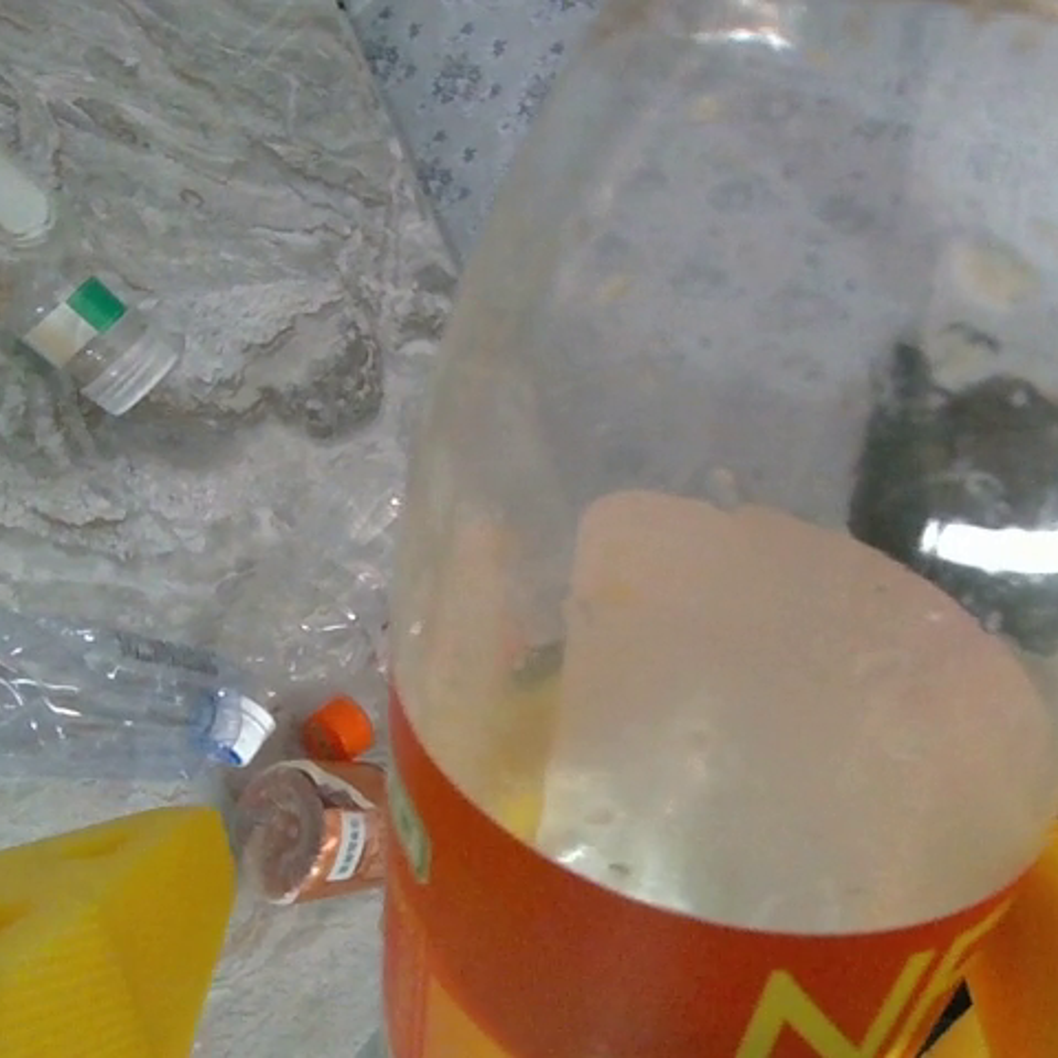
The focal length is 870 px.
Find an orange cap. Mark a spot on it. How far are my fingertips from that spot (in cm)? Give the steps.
Where the fingertips would meet: pixel (587, 855), depth ≈ 9.3 cm
Orange cap: pixel (336, 732), depth ≈ 41.4 cm
Ahead = object depth - fingertip depth = 41.4 - 9.3 = 32.1 cm
Right of the fingertips ≈ -11.6 cm
Down from the fingertips ≈ 6.2 cm
Distance = √(ahead² + right² + down²) = √(32.1² + (-11.6)² + 6.2²) = 34.7 cm
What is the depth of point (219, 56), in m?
0.543
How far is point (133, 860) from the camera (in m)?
0.076
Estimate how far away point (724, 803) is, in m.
0.064
